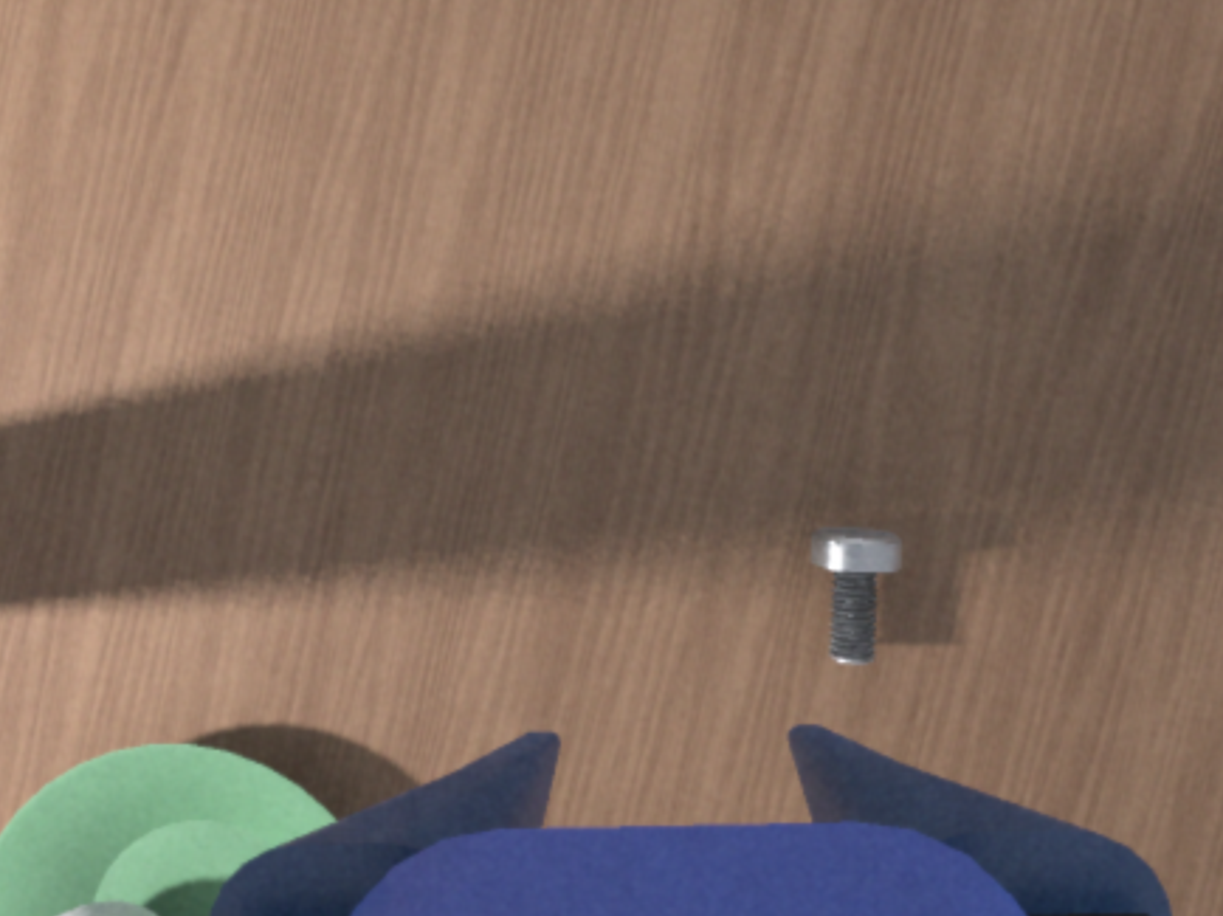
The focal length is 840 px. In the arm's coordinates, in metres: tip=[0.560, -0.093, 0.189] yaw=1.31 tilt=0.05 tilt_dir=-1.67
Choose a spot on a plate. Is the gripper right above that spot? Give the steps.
Plate: pixel (156, 861)
Going straight down, the gripper lands at: (686, 571)
Offset right in the picture ≈ -0.208 m
Offset up in the picture ≈ -0.105 m
Picture right, in the arm's axes = (cos(yaw), sin(yaw)) = (cos(1.31), sin(1.31)) = (0.258, 0.966)
Picture up, in the arm's axes = (-sin(yaw), cos(yaw)) = (-0.966, 0.258)
Move = offset right · picture right + offset up · picture up = -0.208 · (0.258, 0.966) + (-0.105) · (-0.966, 0.258) = (0.048, -0.228) m
New position = tip + move = (0.560, -0.093) + (0.048, -0.228) = (0.608, -0.321) m
Distance to move = √(0.048² + (-0.228)²) = 0.233 m
Lined up (within 0.02 m)? 0.233 ≥ 0.02, so no
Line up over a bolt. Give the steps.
Bolt: pixel (855, 584)
Going straight down, the gripper lands at: (686, 571)
Offset right in the picture ≈ 0.057 m
Offset up in the picture ≈ -0.001 m
Picture right, in the arm's axes = (cos(yaw), sin(yaw)) = (cos(1.31), sin(1.31)) = (0.258, 0.966)
Picture up, in the arm's axes = (-sin(yaw), cos(yaw)) = (-0.966, 0.258)
Move = offset right · picture right + offset up · picture up = 0.057 · (0.258, 0.966) + (-0.001) · (-0.966, 0.258) = (0.016, 0.055) m
New position = tip + move = (0.560, -0.093) + (0.016, 0.055) = (0.576, -0.038) m
Distance to move = √(0.016² + 0.055²) = 0.057 m
Lined up before moving (within 0.02 m)? 0.057 ≥ 0.02, so no
